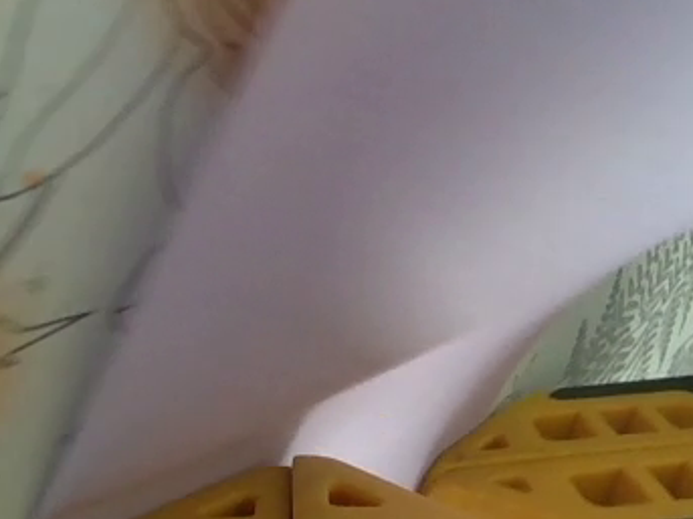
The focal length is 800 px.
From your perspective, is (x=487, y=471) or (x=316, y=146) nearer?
(x=316, y=146)

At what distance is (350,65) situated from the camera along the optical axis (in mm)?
71

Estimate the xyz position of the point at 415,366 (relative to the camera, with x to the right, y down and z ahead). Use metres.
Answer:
(0.010, 0.015, 0.116)

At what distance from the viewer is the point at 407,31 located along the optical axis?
7.1 cm

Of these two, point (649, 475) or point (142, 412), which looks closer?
point (142, 412)

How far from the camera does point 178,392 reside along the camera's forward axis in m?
0.073

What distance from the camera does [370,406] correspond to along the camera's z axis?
4.29 inches

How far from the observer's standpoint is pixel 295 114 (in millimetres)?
70

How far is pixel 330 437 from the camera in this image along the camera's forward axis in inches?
4.03

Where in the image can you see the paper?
(506,85)

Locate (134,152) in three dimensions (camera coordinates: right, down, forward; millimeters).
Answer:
(-16, -8, 59)

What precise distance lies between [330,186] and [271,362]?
0.78 inches

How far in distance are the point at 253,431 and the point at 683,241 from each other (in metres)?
0.194

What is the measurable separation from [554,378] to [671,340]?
0.132m

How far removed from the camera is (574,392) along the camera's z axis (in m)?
0.164

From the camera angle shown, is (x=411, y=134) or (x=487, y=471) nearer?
(x=411, y=134)

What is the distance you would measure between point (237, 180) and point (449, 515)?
3.8 cm

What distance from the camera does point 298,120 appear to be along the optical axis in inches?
2.77
